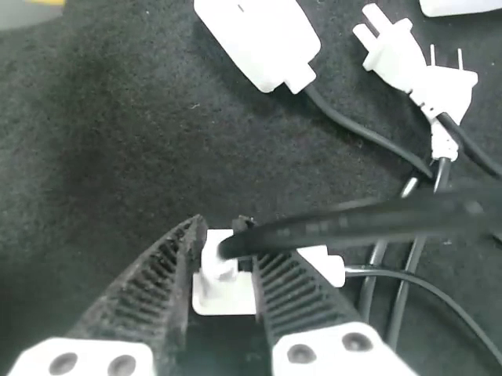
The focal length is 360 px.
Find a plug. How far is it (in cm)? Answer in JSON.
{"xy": [396, 59], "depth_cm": 14.2}
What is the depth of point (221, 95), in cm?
15.1
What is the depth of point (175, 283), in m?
0.098
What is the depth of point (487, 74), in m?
0.162
